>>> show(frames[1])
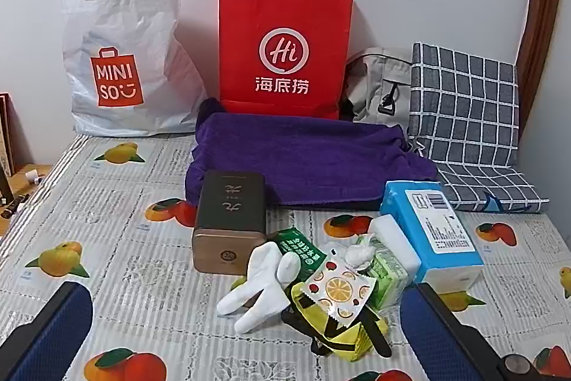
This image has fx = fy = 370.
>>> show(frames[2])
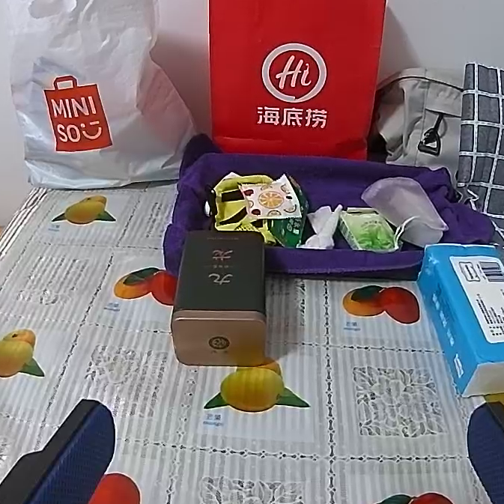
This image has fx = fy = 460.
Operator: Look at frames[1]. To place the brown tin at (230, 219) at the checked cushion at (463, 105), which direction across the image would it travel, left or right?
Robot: Right
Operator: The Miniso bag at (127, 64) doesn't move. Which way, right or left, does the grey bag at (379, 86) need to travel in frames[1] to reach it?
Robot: Left
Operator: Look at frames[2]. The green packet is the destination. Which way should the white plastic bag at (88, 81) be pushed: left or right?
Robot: Right
